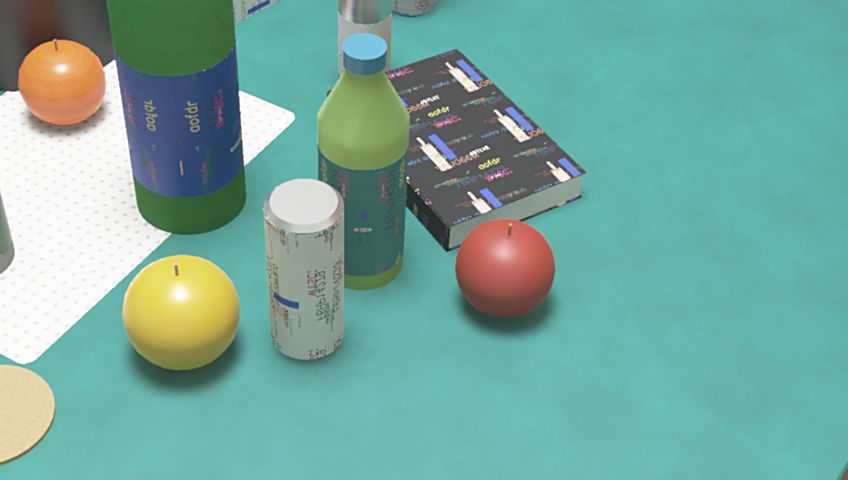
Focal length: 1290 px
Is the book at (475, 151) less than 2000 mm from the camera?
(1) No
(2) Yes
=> 2
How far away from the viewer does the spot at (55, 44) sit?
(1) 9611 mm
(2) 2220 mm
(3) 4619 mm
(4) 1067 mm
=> 4
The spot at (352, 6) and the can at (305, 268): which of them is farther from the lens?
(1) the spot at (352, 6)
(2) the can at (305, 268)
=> 1
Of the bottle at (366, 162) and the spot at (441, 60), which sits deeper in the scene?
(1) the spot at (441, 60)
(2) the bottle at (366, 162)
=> 1
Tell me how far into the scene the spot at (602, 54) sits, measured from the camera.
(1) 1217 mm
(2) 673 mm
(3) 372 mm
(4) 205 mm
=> 1
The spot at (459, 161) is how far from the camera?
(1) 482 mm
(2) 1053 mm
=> 2
